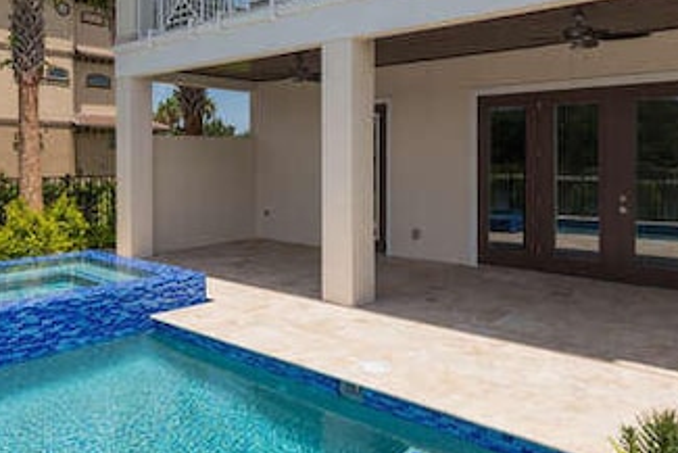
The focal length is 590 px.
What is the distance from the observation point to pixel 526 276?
10.5 m

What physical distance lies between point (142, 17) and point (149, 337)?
6.31m

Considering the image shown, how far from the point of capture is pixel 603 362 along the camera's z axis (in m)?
6.44

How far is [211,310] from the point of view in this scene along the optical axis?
26.6 ft

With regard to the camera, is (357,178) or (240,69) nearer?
(357,178)

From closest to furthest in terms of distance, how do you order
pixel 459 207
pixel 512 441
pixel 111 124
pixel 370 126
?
pixel 512 441
pixel 370 126
pixel 459 207
pixel 111 124

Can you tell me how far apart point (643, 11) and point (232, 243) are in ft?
30.2

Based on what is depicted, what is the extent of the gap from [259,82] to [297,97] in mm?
1157

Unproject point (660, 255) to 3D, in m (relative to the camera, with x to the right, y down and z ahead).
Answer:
(4.84, 0.38, 9.96)

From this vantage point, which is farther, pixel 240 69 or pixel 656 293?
pixel 240 69

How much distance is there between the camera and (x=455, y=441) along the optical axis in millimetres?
5118

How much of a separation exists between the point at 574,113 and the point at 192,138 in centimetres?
775

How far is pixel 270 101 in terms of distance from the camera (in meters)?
14.2

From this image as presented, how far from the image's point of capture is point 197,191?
1325 cm

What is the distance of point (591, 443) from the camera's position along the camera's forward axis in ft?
15.4

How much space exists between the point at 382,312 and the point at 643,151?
16.7 feet

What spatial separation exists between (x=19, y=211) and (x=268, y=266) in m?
5.13

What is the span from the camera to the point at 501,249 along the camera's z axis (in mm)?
11290

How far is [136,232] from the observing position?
11327 millimetres

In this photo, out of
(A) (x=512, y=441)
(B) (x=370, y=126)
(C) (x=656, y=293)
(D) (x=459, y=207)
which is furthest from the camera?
(D) (x=459, y=207)

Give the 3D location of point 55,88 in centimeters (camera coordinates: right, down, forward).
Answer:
(-1299, -629, 2502)

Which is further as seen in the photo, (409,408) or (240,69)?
(240,69)

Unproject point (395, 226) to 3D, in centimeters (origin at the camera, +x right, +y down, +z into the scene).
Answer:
(107, -5, 1248)
